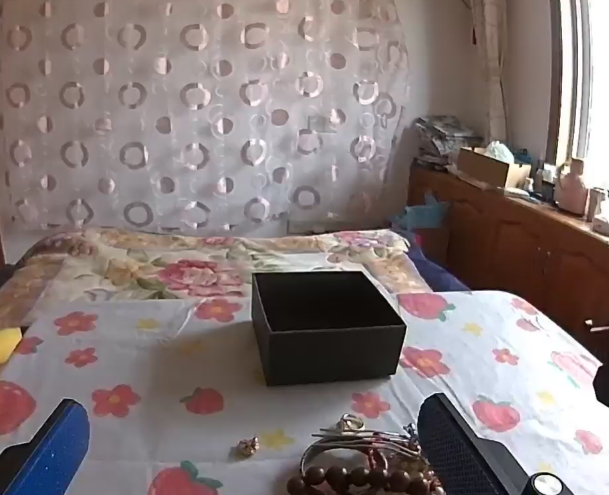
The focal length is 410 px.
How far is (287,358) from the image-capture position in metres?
0.338

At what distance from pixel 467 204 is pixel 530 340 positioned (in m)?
1.614

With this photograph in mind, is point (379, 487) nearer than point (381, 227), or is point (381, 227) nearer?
point (379, 487)

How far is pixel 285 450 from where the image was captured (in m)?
0.277

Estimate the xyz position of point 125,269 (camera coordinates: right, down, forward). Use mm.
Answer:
(-540, 62, 1159)

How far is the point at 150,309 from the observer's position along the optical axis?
0.458 meters

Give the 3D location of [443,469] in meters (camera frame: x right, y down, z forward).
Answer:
(0.036, 0.054, 0.087)

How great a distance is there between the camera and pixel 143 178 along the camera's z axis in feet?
6.624

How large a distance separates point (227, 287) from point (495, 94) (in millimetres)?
1857

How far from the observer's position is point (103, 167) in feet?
6.353

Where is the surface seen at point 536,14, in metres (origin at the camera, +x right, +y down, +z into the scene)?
(1.302, -1.286, 1.704)

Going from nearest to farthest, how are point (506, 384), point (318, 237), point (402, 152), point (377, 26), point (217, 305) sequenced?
point (506, 384) → point (217, 305) → point (318, 237) → point (377, 26) → point (402, 152)

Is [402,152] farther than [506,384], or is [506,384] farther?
[402,152]

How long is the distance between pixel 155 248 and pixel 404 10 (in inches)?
76.98

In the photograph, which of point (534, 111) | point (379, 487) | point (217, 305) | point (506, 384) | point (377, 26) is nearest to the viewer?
point (379, 487)

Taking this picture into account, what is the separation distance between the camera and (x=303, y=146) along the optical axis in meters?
2.208

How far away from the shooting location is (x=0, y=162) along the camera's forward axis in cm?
172.8

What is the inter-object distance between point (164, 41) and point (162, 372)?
196.7cm

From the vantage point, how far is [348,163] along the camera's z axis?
7.505ft

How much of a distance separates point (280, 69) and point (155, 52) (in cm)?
65.3

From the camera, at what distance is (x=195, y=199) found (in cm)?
214.2

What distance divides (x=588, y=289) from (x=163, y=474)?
4.996 feet

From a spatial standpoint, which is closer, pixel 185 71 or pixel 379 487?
pixel 379 487
